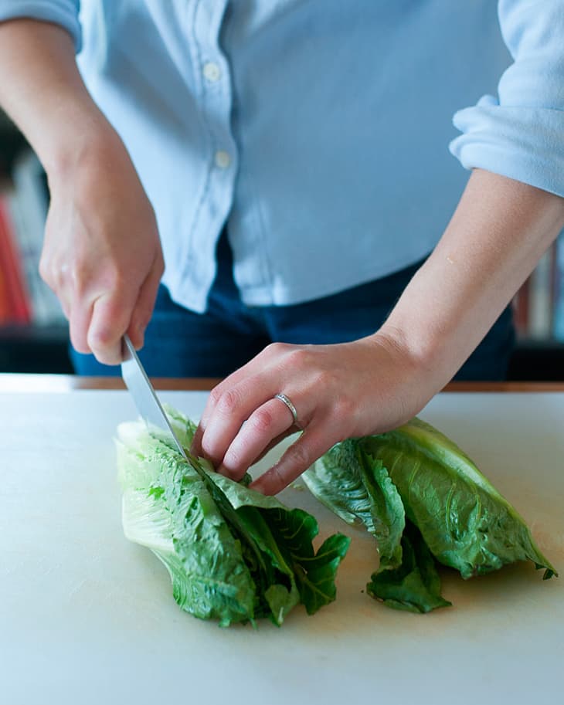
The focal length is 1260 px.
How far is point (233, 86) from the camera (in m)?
0.90
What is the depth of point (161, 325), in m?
1.02
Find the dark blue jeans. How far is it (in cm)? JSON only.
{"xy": [278, 323], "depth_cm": 98.4}
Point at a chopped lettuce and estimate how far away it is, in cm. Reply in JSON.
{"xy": [422, 511], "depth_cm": 73.0}
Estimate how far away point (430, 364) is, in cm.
75.8
